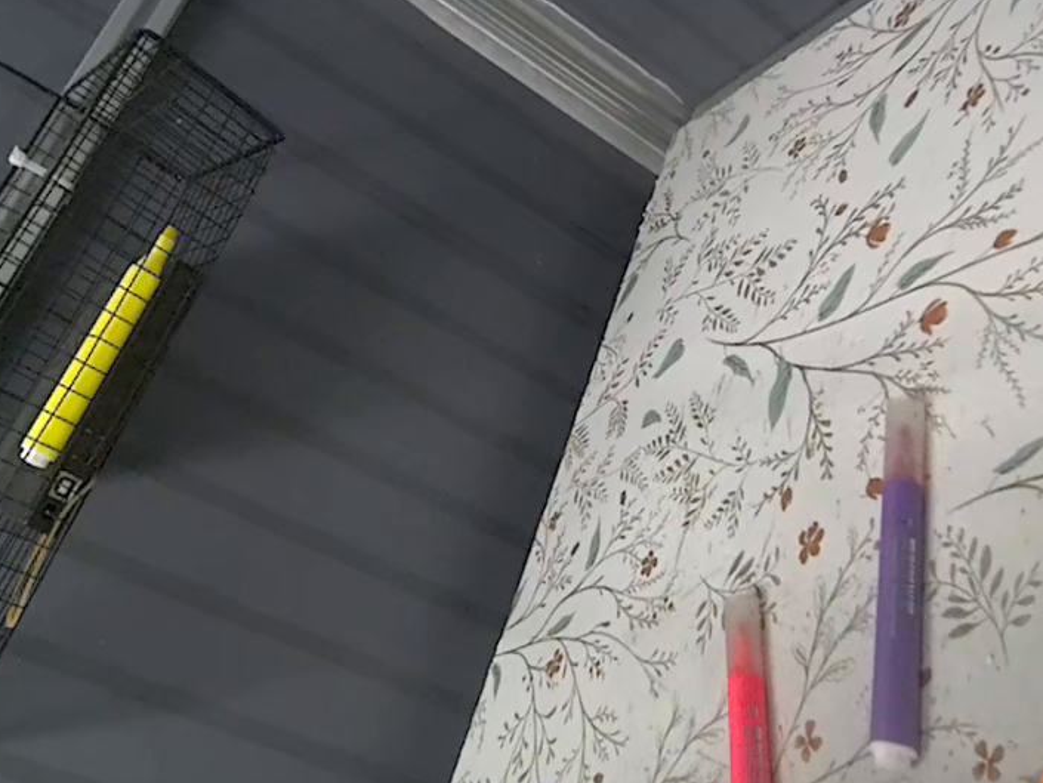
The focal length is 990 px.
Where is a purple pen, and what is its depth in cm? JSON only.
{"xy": [906, 429], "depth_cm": 39.6}
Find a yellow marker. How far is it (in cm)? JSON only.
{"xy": [136, 287], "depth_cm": 49.1}
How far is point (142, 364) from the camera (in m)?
0.493
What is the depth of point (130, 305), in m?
0.488
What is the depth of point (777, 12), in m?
0.706
